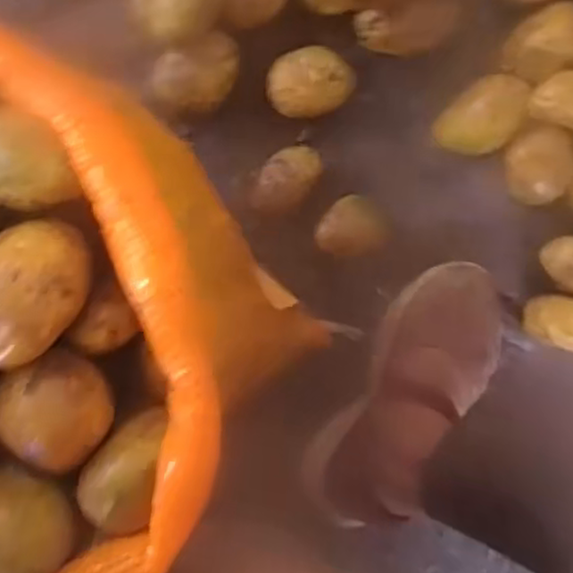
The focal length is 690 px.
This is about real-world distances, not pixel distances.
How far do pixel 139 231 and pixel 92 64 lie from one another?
0.413m

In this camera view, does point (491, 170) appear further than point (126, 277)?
Yes

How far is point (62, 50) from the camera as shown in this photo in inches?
25.38

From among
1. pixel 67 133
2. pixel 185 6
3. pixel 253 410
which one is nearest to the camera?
pixel 67 133

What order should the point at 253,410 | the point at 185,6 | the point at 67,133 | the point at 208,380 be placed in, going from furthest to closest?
the point at 253,410 > the point at 185,6 > the point at 208,380 > the point at 67,133

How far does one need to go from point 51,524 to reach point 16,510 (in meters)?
0.023

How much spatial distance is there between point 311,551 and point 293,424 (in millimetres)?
104

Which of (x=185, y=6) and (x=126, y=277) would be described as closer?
(x=126, y=277)

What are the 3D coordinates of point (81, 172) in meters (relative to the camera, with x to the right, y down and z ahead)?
(-0.093, -0.051, 0.299)

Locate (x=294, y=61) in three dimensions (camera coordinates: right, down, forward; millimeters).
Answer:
(6, -205, 619)

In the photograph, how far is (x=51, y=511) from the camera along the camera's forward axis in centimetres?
34.2

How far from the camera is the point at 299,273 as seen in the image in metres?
0.700

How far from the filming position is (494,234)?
68.2 centimetres

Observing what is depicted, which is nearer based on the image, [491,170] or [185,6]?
[185,6]

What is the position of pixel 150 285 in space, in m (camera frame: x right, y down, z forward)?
(-0.063, -0.001, 0.311)

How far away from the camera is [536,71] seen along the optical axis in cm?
61.3

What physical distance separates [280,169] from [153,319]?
13.71 inches

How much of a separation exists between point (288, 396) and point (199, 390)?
355 millimetres

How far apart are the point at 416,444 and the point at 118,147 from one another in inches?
15.30

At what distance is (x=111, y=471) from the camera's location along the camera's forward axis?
1.094 feet

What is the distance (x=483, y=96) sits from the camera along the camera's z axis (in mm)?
630

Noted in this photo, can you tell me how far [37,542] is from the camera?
1.095 feet

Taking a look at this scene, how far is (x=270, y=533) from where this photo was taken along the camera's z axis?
640 mm
